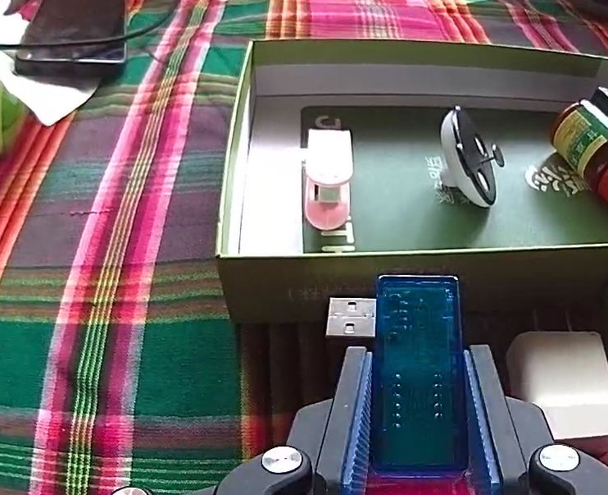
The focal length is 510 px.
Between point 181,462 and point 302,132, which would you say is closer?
point 181,462

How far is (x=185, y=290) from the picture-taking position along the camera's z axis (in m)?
0.189

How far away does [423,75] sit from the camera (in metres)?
0.257

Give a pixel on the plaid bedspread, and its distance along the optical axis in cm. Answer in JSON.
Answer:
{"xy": [3, 290], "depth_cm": 19.1}

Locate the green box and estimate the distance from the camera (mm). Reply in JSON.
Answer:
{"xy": [496, 265], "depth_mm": 153}

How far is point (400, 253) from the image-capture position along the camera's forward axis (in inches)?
5.86

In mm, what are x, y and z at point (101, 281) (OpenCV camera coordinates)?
(-83, 14, 194)

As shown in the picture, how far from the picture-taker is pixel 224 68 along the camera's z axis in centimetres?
28.8

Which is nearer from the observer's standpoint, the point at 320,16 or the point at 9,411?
the point at 9,411

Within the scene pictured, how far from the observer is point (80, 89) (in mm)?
278

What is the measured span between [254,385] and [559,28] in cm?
37.0

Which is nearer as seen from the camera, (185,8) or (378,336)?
(378,336)

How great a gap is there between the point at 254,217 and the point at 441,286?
10.3 centimetres

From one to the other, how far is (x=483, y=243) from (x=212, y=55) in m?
0.205

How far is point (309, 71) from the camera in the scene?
0.257 meters

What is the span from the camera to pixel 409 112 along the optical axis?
0.844 ft

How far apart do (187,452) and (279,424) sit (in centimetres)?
3.1

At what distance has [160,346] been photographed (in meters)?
0.174

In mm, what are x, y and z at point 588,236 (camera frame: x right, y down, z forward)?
(125, -4, 198)
